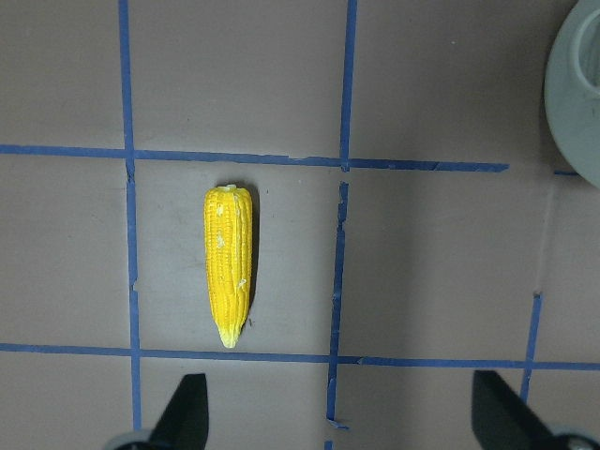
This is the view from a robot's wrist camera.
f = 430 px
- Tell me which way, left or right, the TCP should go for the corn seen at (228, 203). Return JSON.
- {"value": "left"}
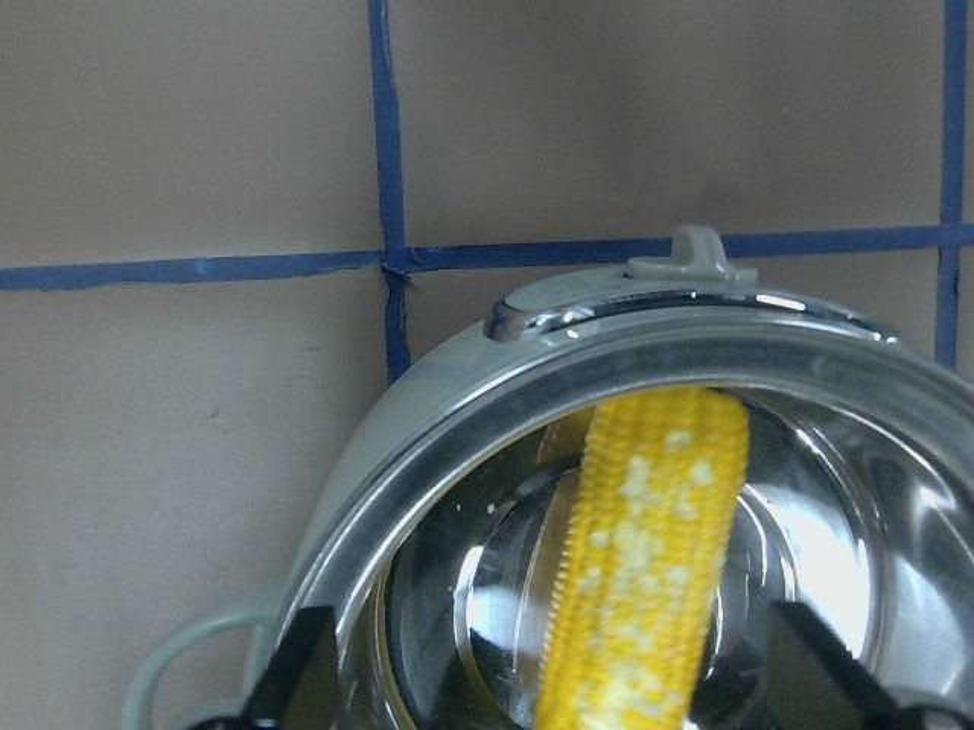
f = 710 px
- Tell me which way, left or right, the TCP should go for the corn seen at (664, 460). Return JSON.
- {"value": "right"}
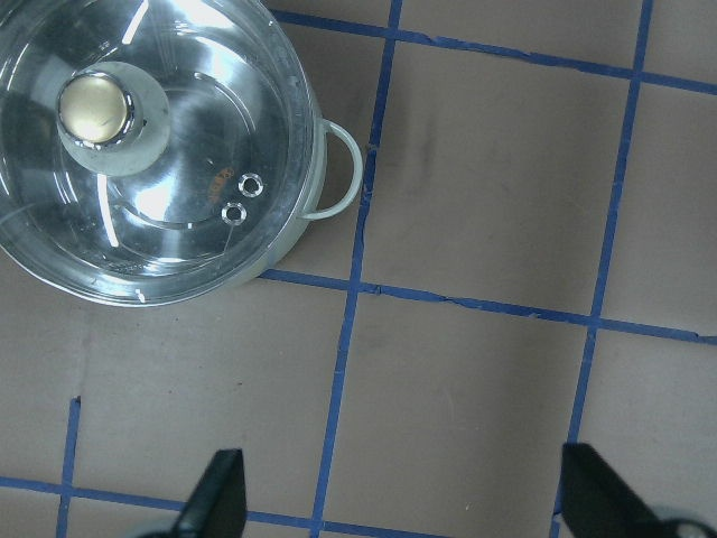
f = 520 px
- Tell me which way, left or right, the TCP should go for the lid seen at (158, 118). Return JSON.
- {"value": "left"}
